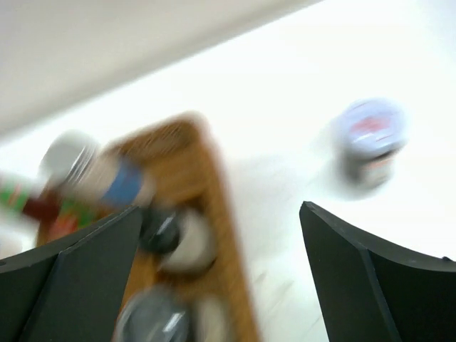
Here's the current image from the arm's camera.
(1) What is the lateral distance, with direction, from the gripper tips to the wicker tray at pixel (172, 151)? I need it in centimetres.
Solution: 8.4 centimetres to the left
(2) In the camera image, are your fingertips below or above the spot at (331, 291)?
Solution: above
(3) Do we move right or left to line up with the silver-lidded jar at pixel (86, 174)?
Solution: left
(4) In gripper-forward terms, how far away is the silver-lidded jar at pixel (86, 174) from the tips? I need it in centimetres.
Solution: around 12.3 centimetres
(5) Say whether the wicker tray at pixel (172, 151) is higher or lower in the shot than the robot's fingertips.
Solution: higher
